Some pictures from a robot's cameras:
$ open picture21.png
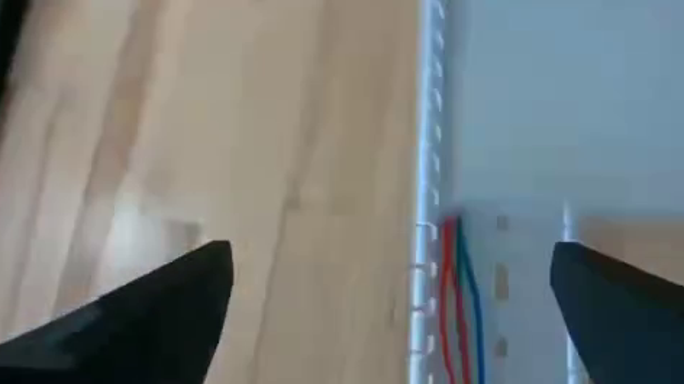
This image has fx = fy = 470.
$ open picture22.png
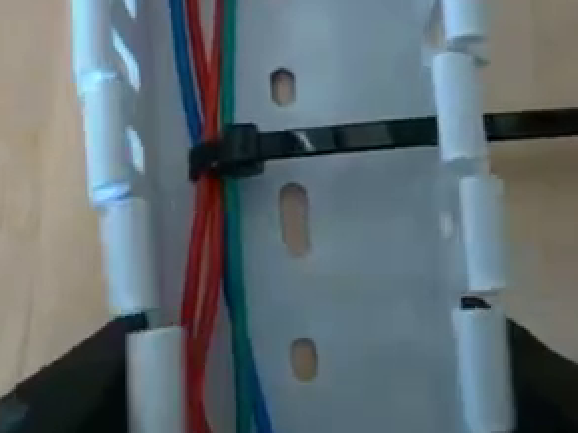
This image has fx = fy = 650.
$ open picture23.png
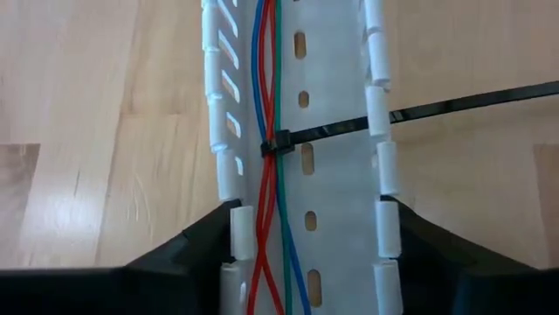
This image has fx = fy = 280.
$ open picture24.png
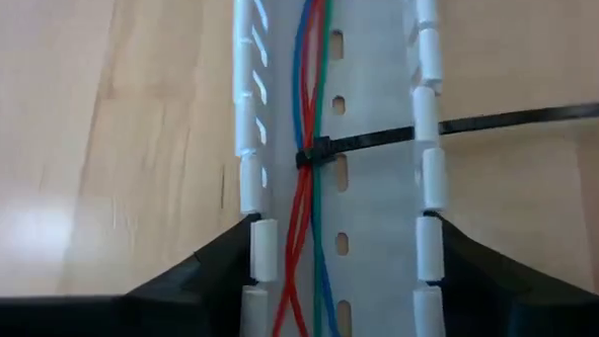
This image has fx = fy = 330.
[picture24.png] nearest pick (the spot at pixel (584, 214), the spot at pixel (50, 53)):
The spot at pixel (584, 214).
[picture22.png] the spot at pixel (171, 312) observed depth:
10.6 cm.
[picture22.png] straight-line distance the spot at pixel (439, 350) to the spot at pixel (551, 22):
5.5 cm.
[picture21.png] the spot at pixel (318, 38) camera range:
25.5 cm.
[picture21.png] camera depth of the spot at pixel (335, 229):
23.5 cm.
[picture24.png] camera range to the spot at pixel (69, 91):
12.7 cm.
